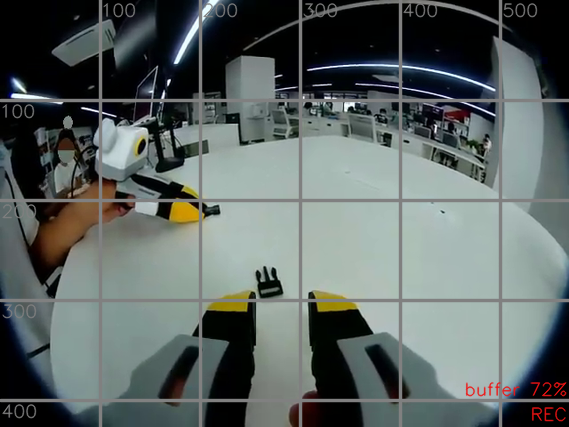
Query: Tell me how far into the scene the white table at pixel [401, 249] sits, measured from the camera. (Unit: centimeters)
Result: About 18.9 cm.
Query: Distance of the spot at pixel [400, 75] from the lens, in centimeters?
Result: About 286.6 cm.
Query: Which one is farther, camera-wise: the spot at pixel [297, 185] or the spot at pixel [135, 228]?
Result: The spot at pixel [297, 185].
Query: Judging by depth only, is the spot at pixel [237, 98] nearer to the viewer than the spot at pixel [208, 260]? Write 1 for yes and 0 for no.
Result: 0
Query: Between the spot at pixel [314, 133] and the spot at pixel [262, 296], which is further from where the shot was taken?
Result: The spot at pixel [314, 133].
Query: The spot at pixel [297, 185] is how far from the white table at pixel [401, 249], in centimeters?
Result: About 21.2 cm.
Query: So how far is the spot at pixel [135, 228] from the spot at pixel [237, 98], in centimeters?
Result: About 409.2 cm.
